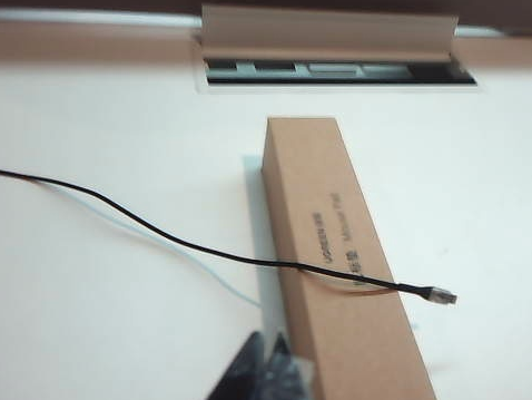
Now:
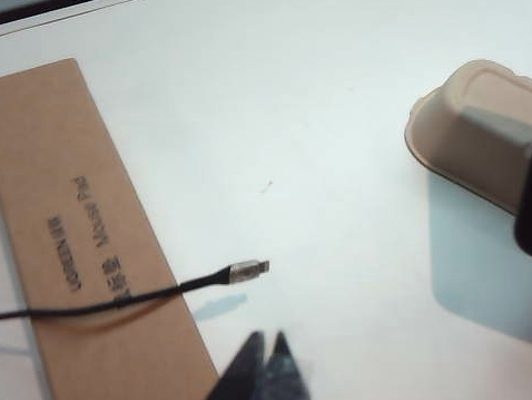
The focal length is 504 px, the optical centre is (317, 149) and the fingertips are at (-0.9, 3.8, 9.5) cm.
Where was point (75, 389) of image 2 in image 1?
[324, 323]
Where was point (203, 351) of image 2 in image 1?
[410, 332]
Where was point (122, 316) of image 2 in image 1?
[358, 290]
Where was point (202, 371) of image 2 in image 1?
[409, 344]
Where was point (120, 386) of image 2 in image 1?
[353, 333]
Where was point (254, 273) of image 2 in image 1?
[446, 300]
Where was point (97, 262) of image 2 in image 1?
[343, 250]
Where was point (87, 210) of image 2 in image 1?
[338, 215]
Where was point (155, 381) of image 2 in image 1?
[376, 339]
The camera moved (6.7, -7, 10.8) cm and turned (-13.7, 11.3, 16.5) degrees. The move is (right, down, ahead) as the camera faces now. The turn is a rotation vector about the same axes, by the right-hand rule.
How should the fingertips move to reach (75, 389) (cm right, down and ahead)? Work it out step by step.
In image 1: (324, 323)
Lens distortion: small
Corrected for the turn = (324, 323) rotated by (13.7, -11.3, -16.5) degrees = (257, 204)
Disparity in y = 204 − 389 = -185 px
Pixels from centre = 204 − 149 = 55 px
Depth = (focal length × move down − pixels from centre × move ahead) ÷ disparity = (504 × (-7) − 55 × 10.8) ÷ (-185) = (-3528 − 594) ÷ (-185) = -4122 ÷ (-185) = 22.3 cm
Right of the camera = (x − centre x) × depth ÷ focal length = (75 − 317) × 22.3 ÷ 504 = -10.7 cm
Down from the camera = (y − centre y) × depth ÷ focal length = (389 − 149) × 22.3 ÷ 504 = 10.6 cm
From the fingertips = (right, down, depth) − fingertips = (-10.7, 10.6, 22.3) − (-0.9, 3.8, 9.5) = (-9.8, 6.8, 12.8) cm
If I closed now, would that point be between the fingertips? no
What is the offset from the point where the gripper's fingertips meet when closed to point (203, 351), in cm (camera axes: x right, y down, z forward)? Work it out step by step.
In image 1: (410, 332)
Lens distortion: small
Corrected for the turn = (410, 332) rotated by (13.7, -11.3, -16.5) degrees = (336, 186)
Disparity in y = 186 − 351 = -165 px
Pixels from centre = 186 − 149 = 37 px
Depth = (focal length × move down − pixels from centre × move ahead) ÷ disparity = (504 × (-7) − 37 × 10.8) ÷ (-165) = (-3528 − 399.6) ÷ (-165) = -3927.6 ÷ (-165) = 23.8 cm
Right of the camera = (x − centre x) × depth ÷ focal length = (203 − 317) × 23.8 ÷ 504 = -5.4 cm
Down from the camera = (y − centre y) × depth ÷ focal length = (351 − 149) × 23.8 ÷ 504 = 9.5 cm
From the fingertips = (right, down, depth) − fingertips = (-5.4, 9.5, 23.8) − (-0.9, 3.8, 9.5) = (-4.5, 5.7, 14.3) cm
If I closed now, would that point be between the fingertips? no
